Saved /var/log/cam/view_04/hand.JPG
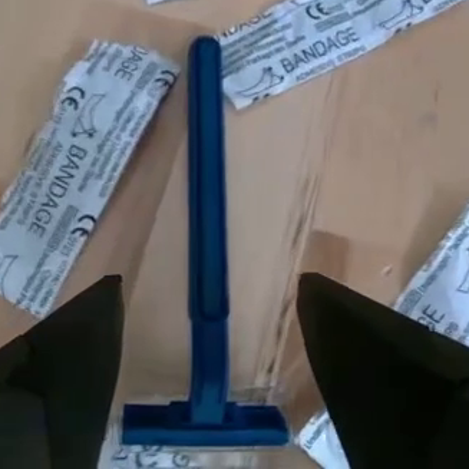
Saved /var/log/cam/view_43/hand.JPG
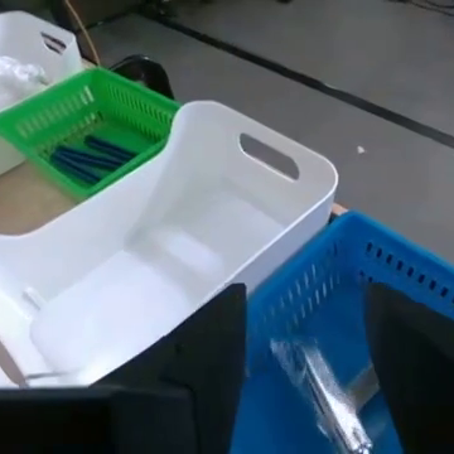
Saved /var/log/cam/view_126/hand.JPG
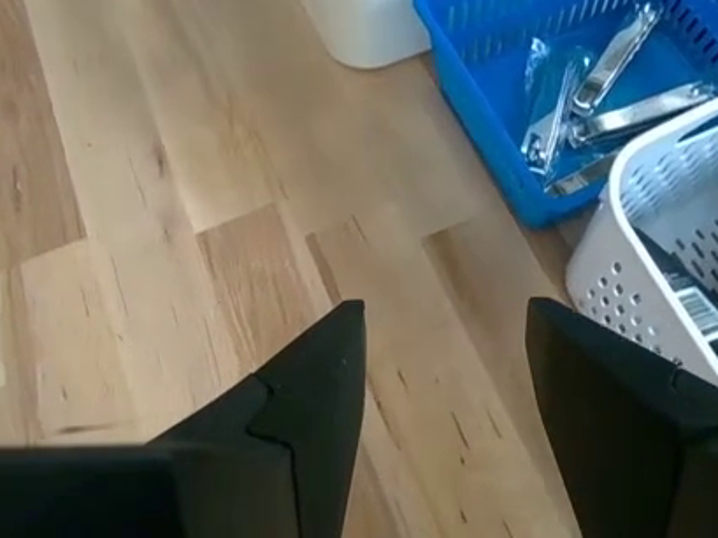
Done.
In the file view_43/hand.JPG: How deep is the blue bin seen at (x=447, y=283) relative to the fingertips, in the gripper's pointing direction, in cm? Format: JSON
{"value_cm": 10.1}
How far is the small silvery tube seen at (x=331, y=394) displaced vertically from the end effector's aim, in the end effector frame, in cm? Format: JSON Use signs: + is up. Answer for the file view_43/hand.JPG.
{"up_cm": -11.2}
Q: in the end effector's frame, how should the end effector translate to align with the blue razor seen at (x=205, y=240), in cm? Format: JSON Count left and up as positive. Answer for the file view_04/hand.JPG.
{"left_cm": 0.3, "up_cm": 0.7}
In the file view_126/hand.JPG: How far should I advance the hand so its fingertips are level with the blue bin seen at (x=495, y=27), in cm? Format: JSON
{"value_cm": 19.1}
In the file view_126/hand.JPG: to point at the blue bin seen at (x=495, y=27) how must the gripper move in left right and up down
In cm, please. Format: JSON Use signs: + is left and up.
{"left_cm": -3.4, "up_cm": 4.7}
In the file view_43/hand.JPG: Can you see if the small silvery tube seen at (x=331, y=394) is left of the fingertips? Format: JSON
{"value": false}
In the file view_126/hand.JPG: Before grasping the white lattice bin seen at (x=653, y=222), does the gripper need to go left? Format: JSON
{"value": false}
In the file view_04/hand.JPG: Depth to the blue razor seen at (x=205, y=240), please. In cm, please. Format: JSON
{"value_cm": 11.9}
